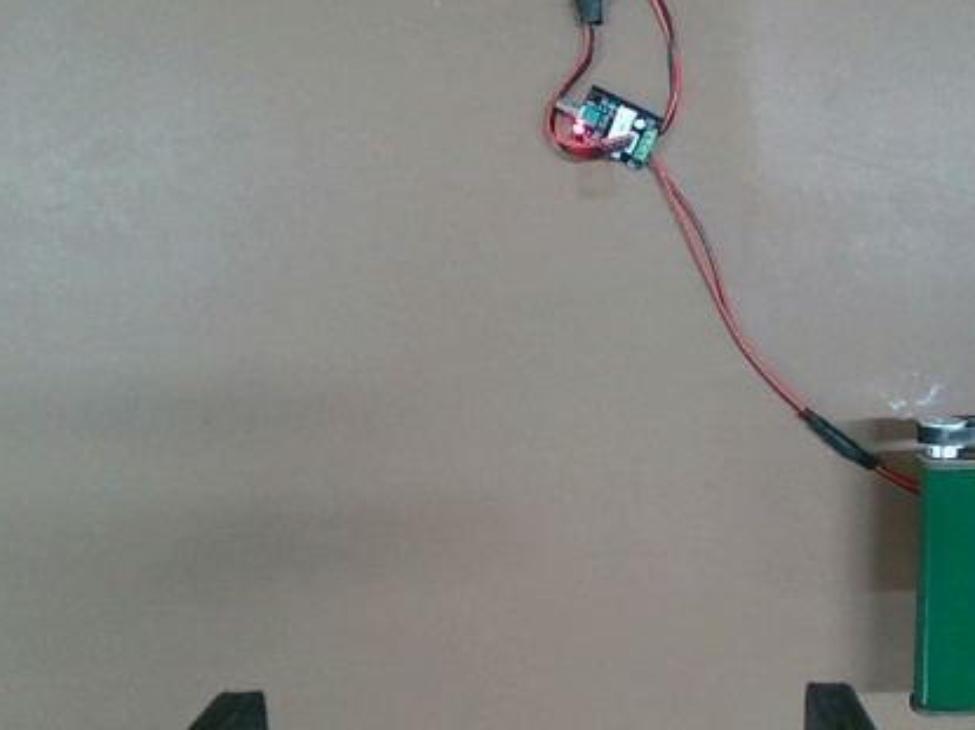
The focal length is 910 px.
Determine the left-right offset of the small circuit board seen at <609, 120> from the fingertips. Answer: 0.6 in to the right
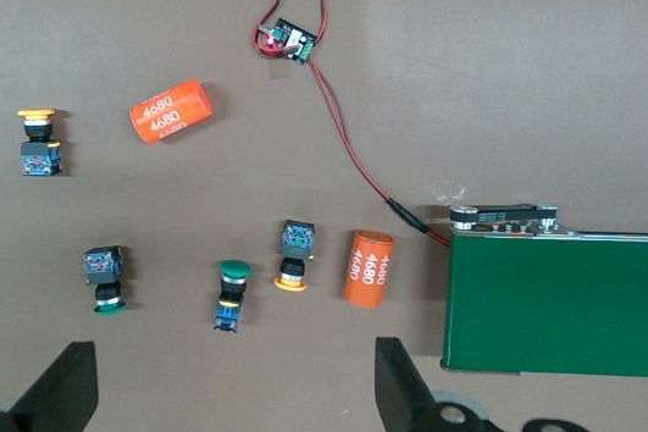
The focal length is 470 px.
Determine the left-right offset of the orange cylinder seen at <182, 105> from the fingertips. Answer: 3.3 in to the left
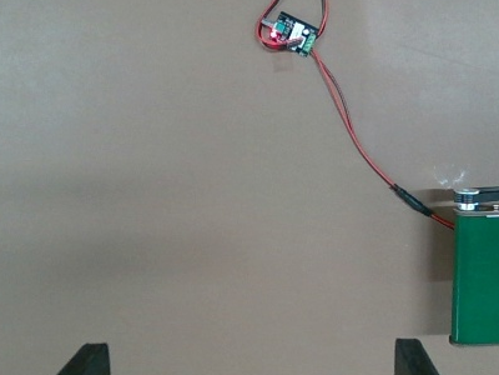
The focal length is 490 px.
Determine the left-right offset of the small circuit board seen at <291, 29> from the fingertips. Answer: 0.6 in to the right
